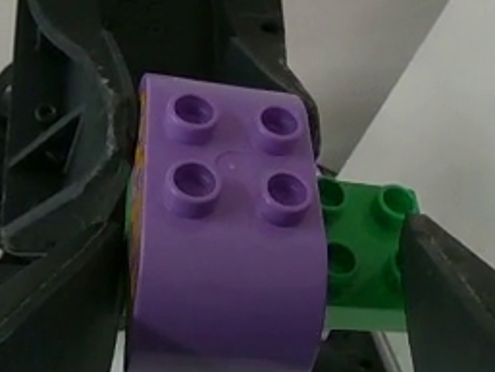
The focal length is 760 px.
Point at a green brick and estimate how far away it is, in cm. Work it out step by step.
Location: (364, 214)
Endpoints: (368, 186), (368, 330)
Apparent size = 330 - 186 = 144 px
True size ≈ 3.0 cm
Distance = focal length · true size / apparent size = 760 · 3.0 / 144 = 15.8 cm
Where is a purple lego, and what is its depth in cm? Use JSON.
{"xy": [228, 216], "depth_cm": 13.3}
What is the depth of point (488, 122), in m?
0.560
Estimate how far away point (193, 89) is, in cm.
14.7
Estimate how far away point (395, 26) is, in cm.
77.5
